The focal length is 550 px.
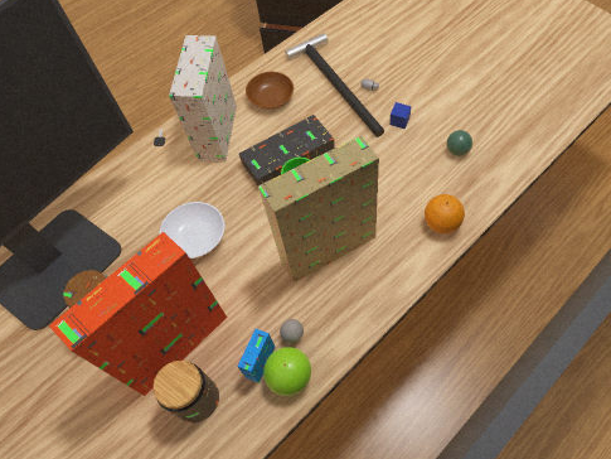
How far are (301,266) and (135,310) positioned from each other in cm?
32.7

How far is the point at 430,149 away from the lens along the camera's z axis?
1.20m

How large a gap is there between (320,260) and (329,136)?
0.30 metres

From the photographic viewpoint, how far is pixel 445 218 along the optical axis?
1.04 meters

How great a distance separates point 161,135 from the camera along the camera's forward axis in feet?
4.22

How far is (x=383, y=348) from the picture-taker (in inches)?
63.36

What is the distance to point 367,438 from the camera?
149.4 cm

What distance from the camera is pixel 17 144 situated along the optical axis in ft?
3.02

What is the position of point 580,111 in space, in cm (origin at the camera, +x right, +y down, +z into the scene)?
(64.3, -27.6, 121.7)

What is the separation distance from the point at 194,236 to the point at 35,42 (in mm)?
443

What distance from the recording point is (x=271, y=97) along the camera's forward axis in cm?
130.9

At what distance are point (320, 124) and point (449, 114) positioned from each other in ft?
1.00

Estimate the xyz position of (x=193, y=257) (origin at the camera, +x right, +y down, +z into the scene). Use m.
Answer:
(-0.213, 0.055, 1.090)

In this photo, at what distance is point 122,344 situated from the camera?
84.4 cm

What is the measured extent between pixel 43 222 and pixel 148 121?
994 mm

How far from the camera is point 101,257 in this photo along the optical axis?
113.4cm

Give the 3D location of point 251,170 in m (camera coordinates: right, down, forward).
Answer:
(-0.111, -0.123, 1.169)
